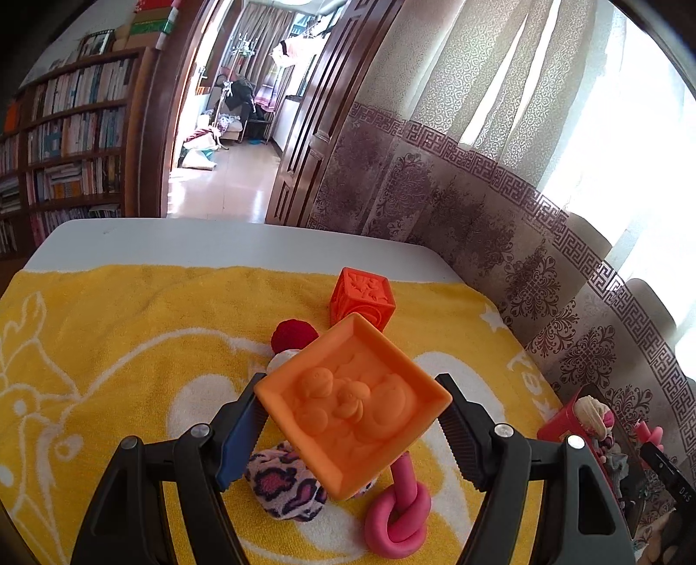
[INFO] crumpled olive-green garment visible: No
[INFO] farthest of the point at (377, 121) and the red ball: point at (377, 121)
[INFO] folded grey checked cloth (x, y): Not found
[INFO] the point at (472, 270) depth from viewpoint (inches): 19.9
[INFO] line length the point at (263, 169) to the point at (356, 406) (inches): 129.4
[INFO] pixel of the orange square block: (353, 405)
